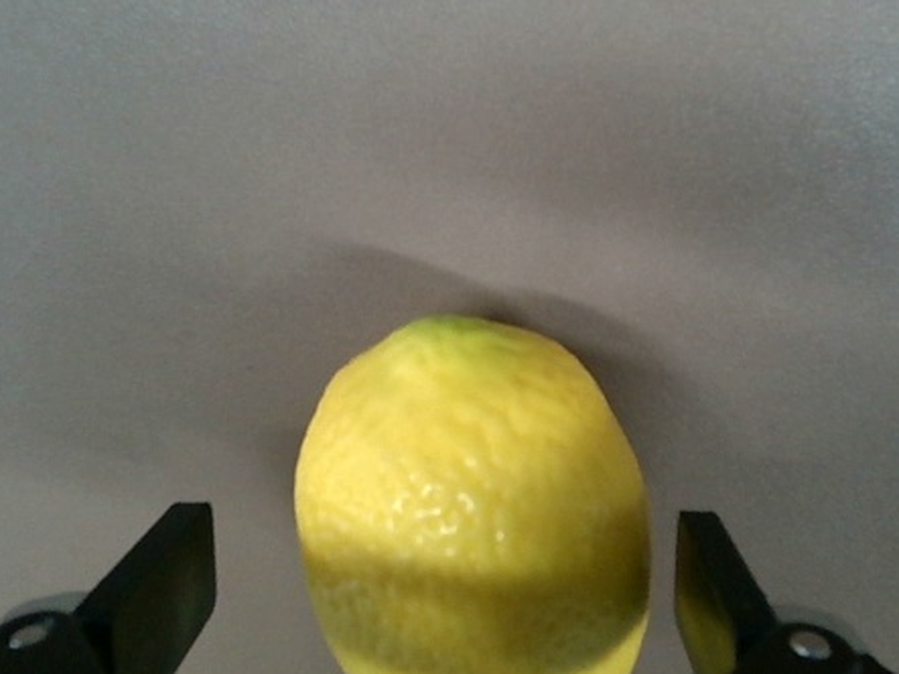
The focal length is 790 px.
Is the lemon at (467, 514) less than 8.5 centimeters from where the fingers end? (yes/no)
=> Yes.
